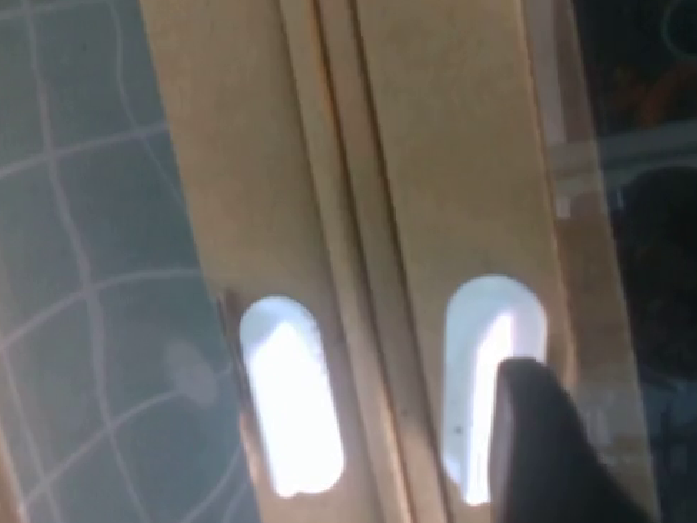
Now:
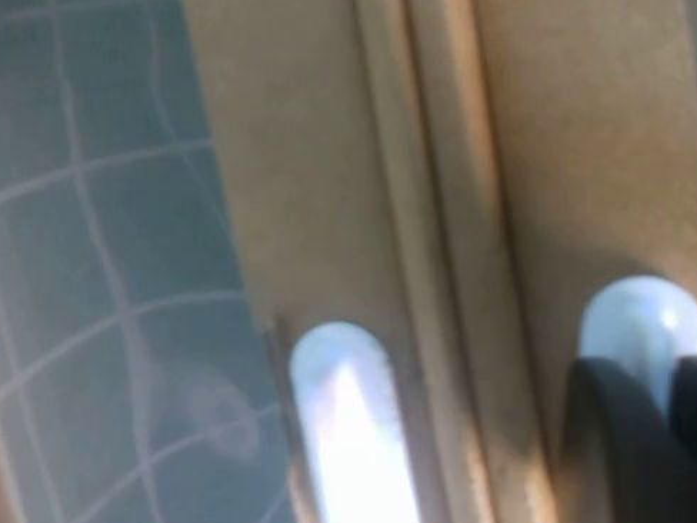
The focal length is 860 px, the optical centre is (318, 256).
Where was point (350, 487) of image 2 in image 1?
[278, 405]
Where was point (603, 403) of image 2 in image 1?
on the gripper
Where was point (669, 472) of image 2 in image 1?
on the gripper
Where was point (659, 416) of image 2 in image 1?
on the gripper
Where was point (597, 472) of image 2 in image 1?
on the gripper
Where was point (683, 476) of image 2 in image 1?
on the gripper
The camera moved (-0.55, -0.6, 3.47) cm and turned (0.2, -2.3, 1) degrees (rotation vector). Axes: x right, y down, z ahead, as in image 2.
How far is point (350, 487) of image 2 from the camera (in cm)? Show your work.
Match in image 1: (278, 405)
Lens distortion: small
Without the rotation = (278, 405) rotated by (-0.2, 2.3, -1) degrees = (315, 408)
Parallax in y = 408 - 487 = -79 px
Pixels from centre = 408 - 256 = 152 px
Depth = (focal length × move down - pixels from centre × move ahead) / parallax = (860 × (-0.6) - 152 × 3.47) / (-79) = (-516 - 527.44) / (-79) = -1043.44 / (-79) = 13.2 cm
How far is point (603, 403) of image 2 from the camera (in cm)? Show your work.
Match in image 1: it moves with the camera, so can't triangulate
Depth by eye ≈ 9.7 cm
